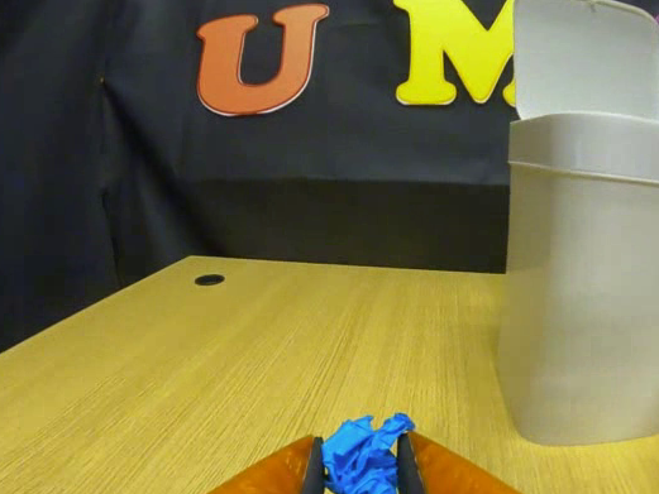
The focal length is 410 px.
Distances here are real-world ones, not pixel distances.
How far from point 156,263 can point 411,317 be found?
622mm

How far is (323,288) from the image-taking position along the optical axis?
0.608m

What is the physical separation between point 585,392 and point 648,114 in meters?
0.334

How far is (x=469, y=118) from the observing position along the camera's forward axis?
25.28 inches

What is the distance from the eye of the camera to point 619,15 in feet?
0.894

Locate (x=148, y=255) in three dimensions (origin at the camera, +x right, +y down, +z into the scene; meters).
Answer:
(-0.415, 0.017, 0.859)

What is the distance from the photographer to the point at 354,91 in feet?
2.258

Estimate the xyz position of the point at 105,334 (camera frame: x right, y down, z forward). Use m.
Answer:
(-0.295, 0.122, 0.458)

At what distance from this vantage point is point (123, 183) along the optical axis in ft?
2.700

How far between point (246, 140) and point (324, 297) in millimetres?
395

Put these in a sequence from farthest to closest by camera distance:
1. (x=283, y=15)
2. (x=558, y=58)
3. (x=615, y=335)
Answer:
(x=283, y=15) → (x=558, y=58) → (x=615, y=335)

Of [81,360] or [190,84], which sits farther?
[190,84]

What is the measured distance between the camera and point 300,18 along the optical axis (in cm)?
68.6

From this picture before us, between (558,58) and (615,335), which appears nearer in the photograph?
(615,335)

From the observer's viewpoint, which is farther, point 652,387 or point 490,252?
point 490,252

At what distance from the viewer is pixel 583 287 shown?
21.3cm

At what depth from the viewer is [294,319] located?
503 millimetres

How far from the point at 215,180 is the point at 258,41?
337mm

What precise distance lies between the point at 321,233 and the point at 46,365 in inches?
20.63

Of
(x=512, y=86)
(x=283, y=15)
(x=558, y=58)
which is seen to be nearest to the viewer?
(x=558, y=58)

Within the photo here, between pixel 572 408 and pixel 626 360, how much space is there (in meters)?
0.058

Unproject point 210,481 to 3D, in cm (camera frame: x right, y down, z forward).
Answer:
(-9.0, 18.8, 23.4)

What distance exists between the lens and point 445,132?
25.80 inches
